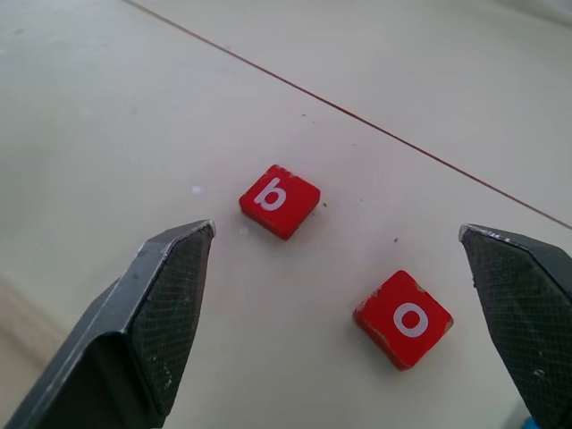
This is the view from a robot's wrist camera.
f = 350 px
Which of the spot at pixel (347, 357) or the spot at pixel (506, 278) is the shorter distance from the camera?
Answer:
The spot at pixel (506, 278).
Find the distance between the spot at pixel (428, 153) and the camera.
Answer:
199 millimeters.
In this picture, how far from the camera is the spot at pixel (352, 340)?
Answer:
145 millimeters.
Find the depth of the spot at pixel (358, 101).
Answer:
218 millimeters.
Now determine: the spot at pixel (398, 349) or the spot at pixel (295, 72), which is farther from the camera?
Answer:
The spot at pixel (295, 72).
how far the spot at pixel (352, 340) from the spot at pixel (428, 153)
Answer:
116 millimeters.
